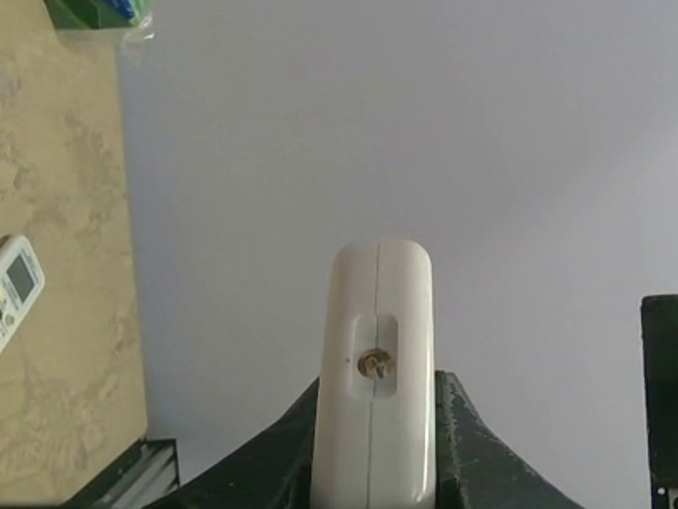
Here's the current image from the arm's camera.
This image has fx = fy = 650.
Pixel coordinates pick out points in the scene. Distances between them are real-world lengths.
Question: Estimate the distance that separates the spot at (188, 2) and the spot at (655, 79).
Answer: about 550mm

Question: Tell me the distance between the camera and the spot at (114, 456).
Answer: about 681mm

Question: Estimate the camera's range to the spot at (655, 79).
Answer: about 731mm

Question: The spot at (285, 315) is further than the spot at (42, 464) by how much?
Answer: about 234mm

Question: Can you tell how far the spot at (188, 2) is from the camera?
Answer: about 782mm

